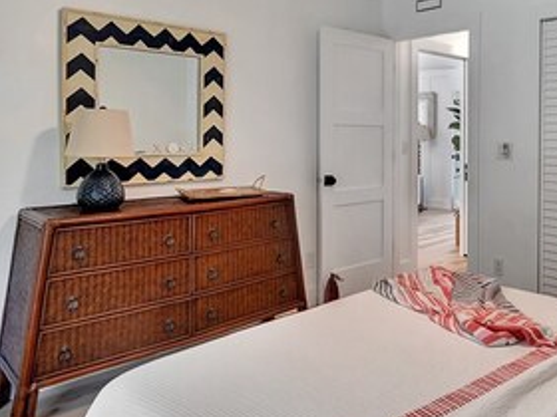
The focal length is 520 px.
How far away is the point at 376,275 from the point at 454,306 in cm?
224

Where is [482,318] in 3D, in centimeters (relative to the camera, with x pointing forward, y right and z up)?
(175, 70, -37)

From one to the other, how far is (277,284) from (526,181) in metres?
1.72

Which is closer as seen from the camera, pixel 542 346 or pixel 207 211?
pixel 542 346

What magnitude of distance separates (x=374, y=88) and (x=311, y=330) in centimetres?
253

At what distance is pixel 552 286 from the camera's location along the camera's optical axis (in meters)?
3.17

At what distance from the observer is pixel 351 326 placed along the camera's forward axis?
186 centimetres

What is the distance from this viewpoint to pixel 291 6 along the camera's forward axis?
11.5 ft

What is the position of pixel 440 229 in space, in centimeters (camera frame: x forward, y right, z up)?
(651, 210, -25)

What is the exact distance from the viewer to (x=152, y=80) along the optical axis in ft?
9.87

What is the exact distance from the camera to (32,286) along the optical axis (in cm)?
239

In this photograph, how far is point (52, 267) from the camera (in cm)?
239

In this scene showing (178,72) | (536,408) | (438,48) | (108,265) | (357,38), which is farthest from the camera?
(438,48)

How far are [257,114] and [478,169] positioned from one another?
5.14 feet

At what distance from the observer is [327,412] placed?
52.2 inches

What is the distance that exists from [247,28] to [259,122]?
0.61 meters

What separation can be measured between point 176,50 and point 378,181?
1.84 meters

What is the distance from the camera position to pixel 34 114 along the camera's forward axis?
273 centimetres

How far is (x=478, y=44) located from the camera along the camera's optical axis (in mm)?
3347

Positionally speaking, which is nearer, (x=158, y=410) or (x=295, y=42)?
(x=158, y=410)

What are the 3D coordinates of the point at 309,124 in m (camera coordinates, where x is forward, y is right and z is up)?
(3.73, 0.24, 0.62)

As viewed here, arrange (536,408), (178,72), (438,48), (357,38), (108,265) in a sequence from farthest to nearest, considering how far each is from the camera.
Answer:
1. (438,48)
2. (357,38)
3. (178,72)
4. (108,265)
5. (536,408)

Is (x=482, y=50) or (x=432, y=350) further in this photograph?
(x=482, y=50)
